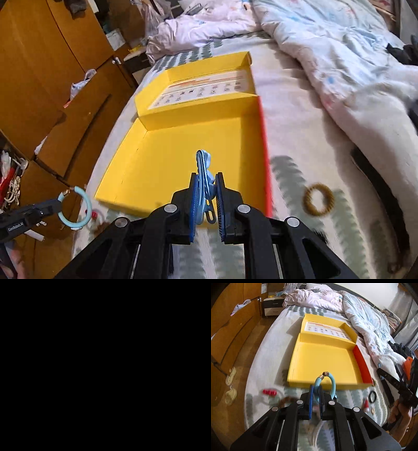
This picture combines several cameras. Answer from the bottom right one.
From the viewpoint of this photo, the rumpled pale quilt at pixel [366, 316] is 0.851 meters away.
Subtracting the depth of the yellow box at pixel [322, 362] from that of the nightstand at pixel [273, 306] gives 0.612 meters.
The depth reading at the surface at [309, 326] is 0.428 meters.
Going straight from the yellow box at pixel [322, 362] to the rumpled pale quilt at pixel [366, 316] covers 1.179 meters.
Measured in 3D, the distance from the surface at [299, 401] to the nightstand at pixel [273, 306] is 1.592 meters.
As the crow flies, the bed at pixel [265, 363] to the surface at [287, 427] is 0.320 meters.
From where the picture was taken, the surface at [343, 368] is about 0.347 meters away.
